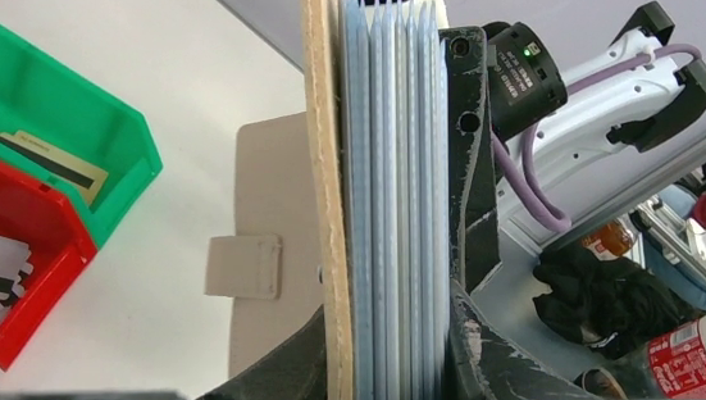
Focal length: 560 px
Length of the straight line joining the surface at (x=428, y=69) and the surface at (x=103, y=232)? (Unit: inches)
About 18.8 in.
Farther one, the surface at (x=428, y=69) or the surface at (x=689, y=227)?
The surface at (x=689, y=227) is farther.
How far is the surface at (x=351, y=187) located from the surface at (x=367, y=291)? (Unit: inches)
0.7 in or so.
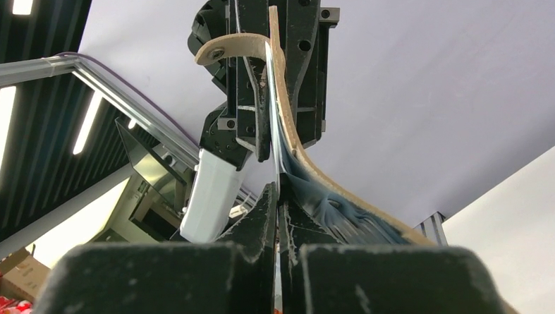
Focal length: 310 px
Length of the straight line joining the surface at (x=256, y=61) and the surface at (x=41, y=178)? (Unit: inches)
About 156.7 in.
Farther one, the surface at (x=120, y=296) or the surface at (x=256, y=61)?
The surface at (x=256, y=61) is farther.
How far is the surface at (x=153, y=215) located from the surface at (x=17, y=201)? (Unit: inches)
80.8 in or so.
